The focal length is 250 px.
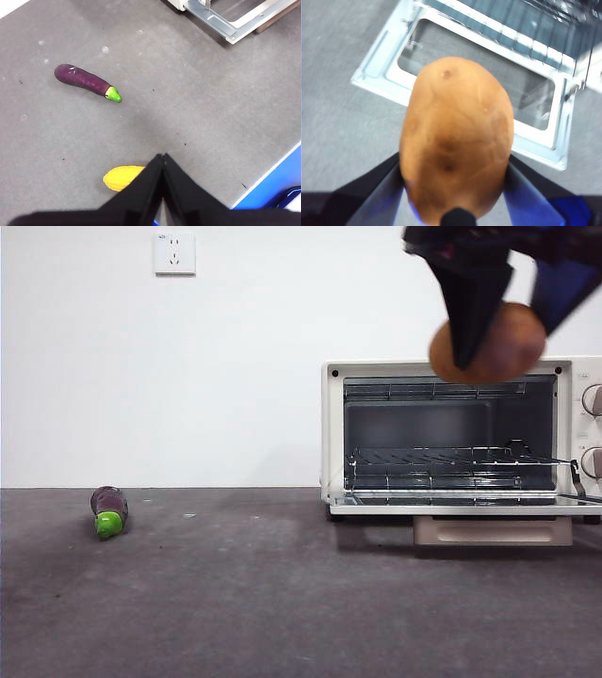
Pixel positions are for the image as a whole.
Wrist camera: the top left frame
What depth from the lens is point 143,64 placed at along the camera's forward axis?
21.21 inches

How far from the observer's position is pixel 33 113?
21.56 inches

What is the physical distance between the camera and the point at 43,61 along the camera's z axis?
61.4 centimetres

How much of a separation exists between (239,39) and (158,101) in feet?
0.64

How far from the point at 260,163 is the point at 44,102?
455mm

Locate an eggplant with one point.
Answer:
(84, 81)

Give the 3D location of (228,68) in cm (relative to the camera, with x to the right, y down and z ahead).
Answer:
(15.6, -9.0, 48.4)

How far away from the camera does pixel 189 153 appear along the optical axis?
0.43 meters

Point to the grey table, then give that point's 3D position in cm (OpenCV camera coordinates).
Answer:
(213, 106), at (11.7, -1.1, 45.5)

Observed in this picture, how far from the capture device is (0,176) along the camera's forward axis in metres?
0.50

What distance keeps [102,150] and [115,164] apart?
3.9cm

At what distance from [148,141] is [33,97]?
296mm

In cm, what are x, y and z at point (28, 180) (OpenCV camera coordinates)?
(-22.9, 12.7, 47.9)

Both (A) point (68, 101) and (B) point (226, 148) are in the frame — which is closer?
(B) point (226, 148)

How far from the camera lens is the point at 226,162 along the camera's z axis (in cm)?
40.4

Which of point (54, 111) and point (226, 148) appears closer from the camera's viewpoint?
point (226, 148)

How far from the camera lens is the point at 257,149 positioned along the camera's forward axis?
1.318 feet

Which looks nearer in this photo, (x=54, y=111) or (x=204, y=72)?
(x=204, y=72)

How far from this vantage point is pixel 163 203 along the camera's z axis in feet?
0.41
